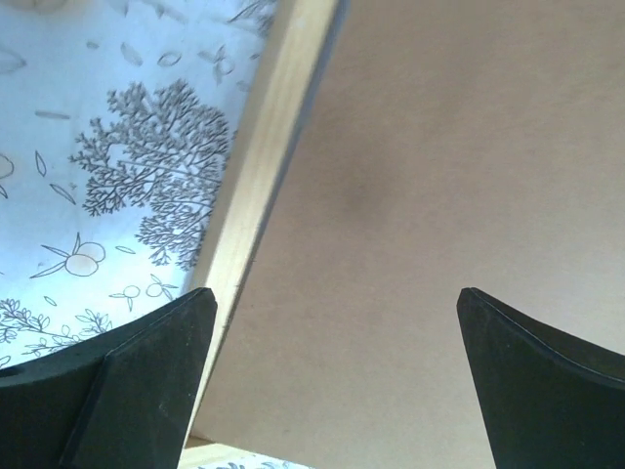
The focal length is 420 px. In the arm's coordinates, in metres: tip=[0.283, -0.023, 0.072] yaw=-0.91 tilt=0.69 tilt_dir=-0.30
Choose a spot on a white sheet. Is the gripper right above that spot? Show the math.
White sheet: pixel (88, 90)
Spot straight below the gripper: (289, 247)
Error right in the picture ≈ -0.056 m
Error up in the picture ≈ 0.065 m
Picture right, in the arm's axes = (cos(yaw), sin(yaw)) = (cos(-0.91), sin(-0.91)) = (0.614, -0.790)
Picture up, in the arm's axes = (-sin(yaw), cos(yaw)) = (0.790, 0.614)
Move = error right * picture right + error up * picture up = -0.056 * (0.614, -0.790) + 0.065 * (0.790, 0.614) = (0.017, 0.084) m
Target = tip + move = (0.283, -0.023) + (0.017, 0.084) = (0.300, 0.061) m
Length of the move = sqrt(0.017^2 + 0.084^2) = 0.086 m
Lined up (within 0.02 m)? 0.086 >= 0.02, so no
